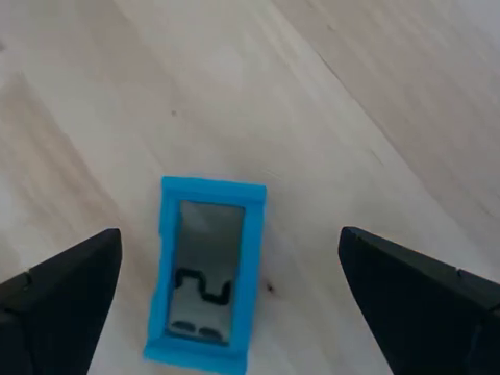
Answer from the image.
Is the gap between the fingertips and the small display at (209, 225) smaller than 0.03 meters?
yes
